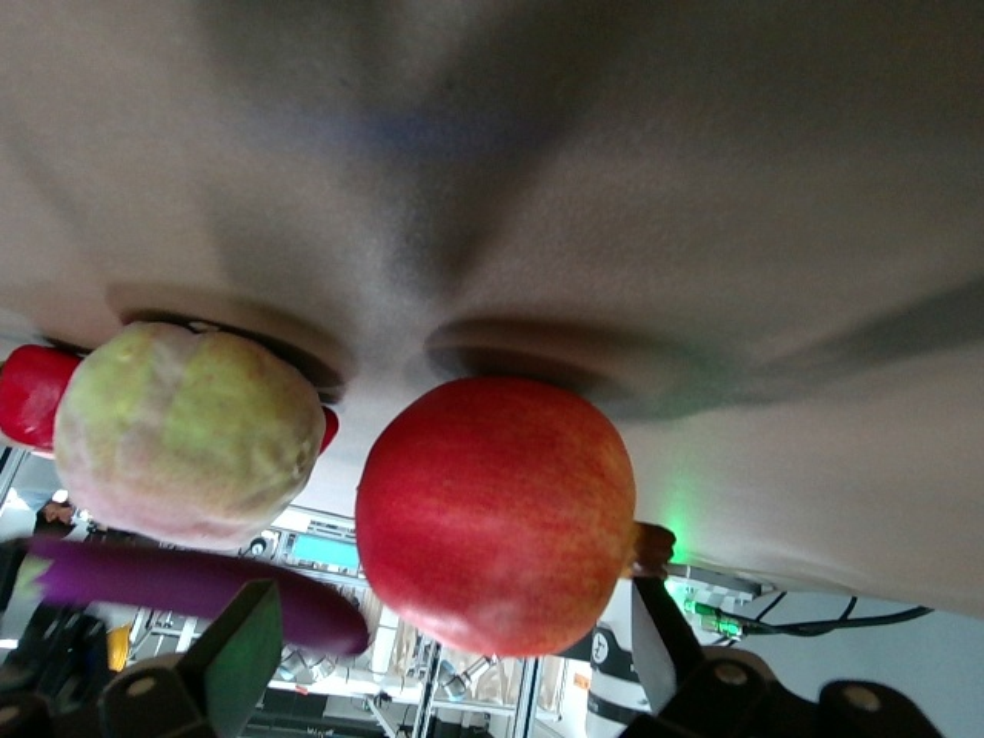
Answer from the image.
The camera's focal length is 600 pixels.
Query: Give the fingertip-relative position of the fruit near (497, 531), gripper frame. Measure in centimeters.
Result: right 1.1cm; up 2.4cm; back 2.0cm
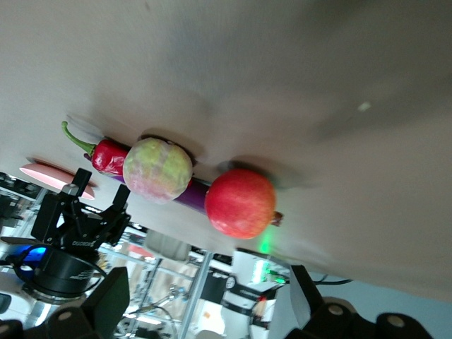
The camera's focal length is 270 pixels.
Query: Give the fingertip-relative position of the fruit near (157, 169), gripper frame. Measure in centimeters.
Result: left 6.2cm; up 4.6cm; forward 13.2cm
